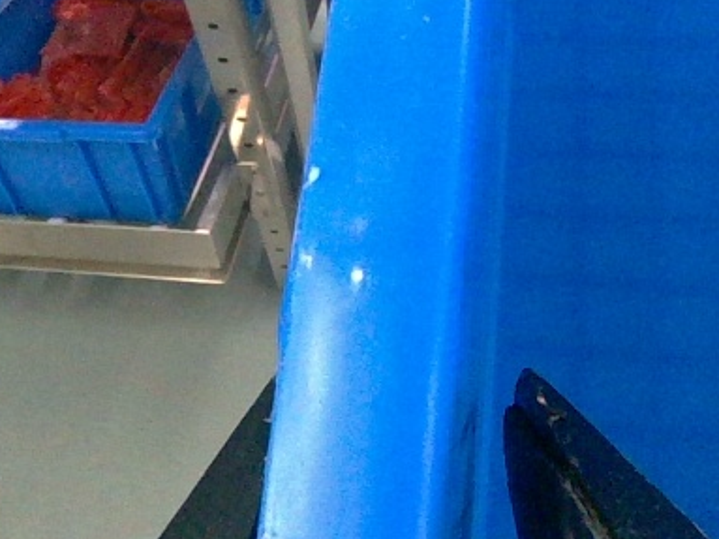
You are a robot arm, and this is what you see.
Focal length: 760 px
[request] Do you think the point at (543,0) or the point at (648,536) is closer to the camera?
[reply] The point at (648,536)
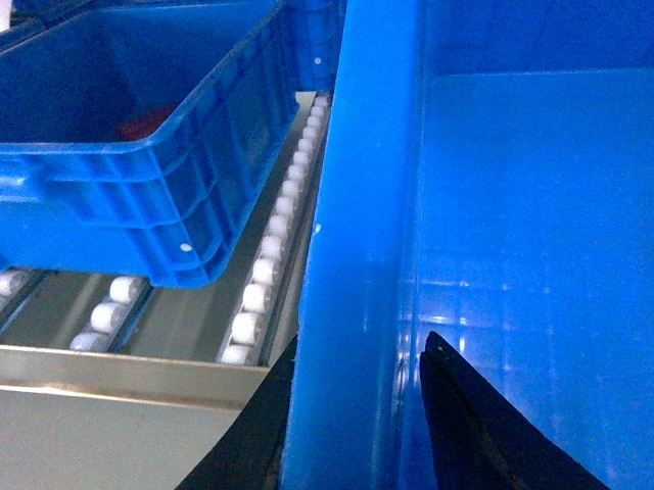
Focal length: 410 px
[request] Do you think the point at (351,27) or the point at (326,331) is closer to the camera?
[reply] The point at (326,331)
